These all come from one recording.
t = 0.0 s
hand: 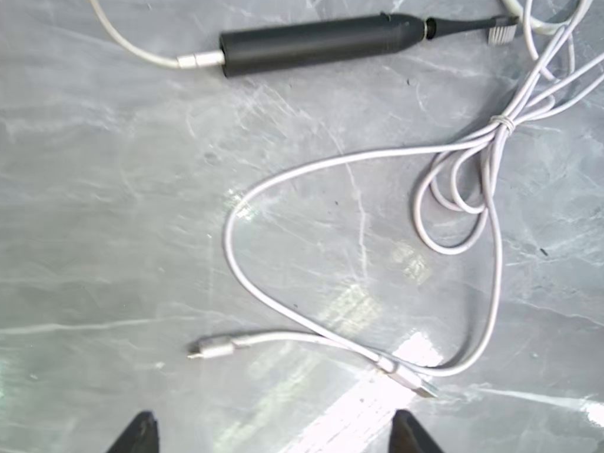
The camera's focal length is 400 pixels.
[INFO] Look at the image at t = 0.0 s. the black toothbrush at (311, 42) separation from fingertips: 208 mm
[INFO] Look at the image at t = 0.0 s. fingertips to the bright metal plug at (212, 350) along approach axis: 96 mm
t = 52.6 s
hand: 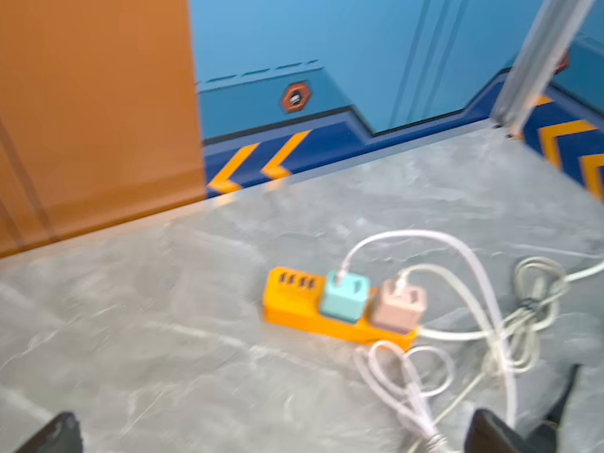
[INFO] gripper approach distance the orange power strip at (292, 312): 256 mm
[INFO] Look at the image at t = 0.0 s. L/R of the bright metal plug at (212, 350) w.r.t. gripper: left
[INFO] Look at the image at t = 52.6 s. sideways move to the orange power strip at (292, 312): 16 mm to the right
